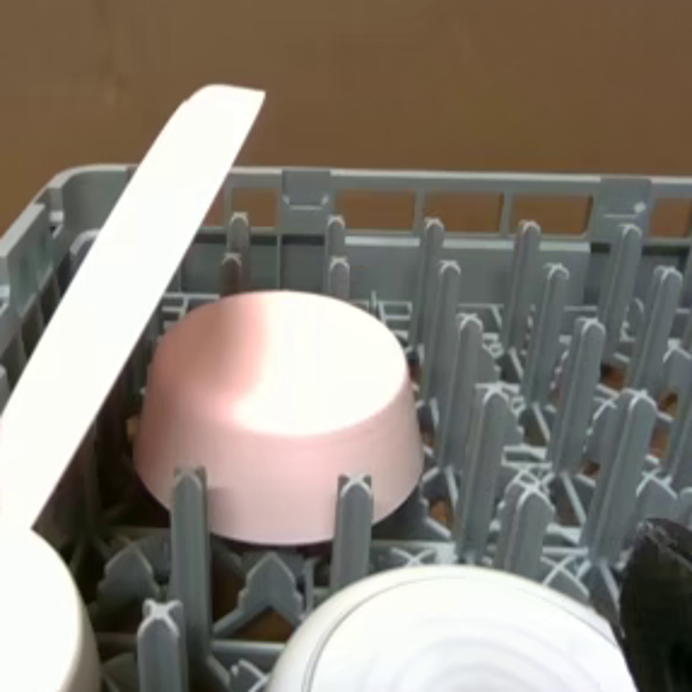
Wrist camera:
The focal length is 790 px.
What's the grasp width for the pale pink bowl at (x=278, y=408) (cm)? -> About 10.2 cm.
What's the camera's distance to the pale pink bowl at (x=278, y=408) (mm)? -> It's 270 mm away.
